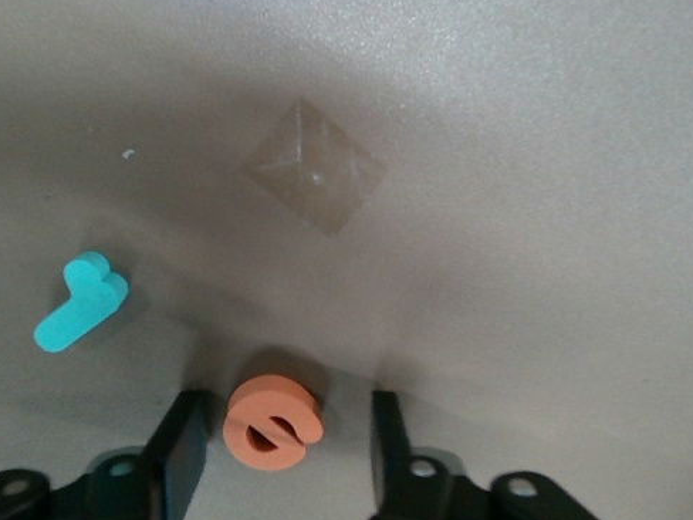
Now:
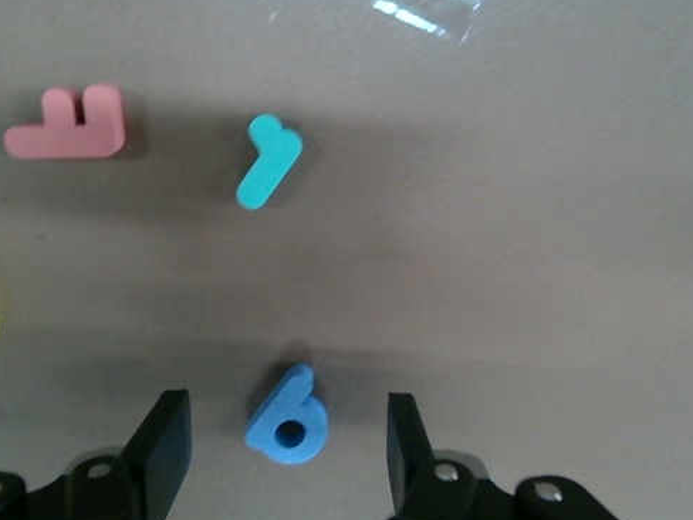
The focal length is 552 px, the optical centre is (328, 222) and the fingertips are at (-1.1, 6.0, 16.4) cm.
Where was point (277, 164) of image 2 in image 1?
[89, 312]
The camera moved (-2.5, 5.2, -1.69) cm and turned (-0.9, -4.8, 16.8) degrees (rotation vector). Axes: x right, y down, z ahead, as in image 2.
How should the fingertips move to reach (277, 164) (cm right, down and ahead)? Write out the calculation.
In image 1: (89, 312)
Lens distortion: small
Corrected for the turn = (89, 312) rotated by (0.9, 4.8, -16.8) degrees = (175, 357)
Parallax in y = 357 - 164 = 193 px
Pixels from centre = 357 - 222 = 135 px
Depth = (focal length * move down - pixels from centre * move ahead) / parallax = (552 * 5.2 - 135 * (-1.69)) / 193 = (2870.4 - (-228.15)) / 193 = 3098.55 / 193 = 16.1 cm
Right of the camera = (x - centre x) * depth / focal length = (277 - 328) * 16.1 / 552 = -1.5 cm
Down from the camera = (y - centre y) * depth / focal length = (164 - 222) * 16.1 / 552 = -1.7 cm
From the fingertips = (right, down, depth) - fingertips = (-1.5, -1.7, 16.1) - (-1.1, 6.0, 16.4) = (-0.4, -7.7, -0.3) cm
Between the fingers? no
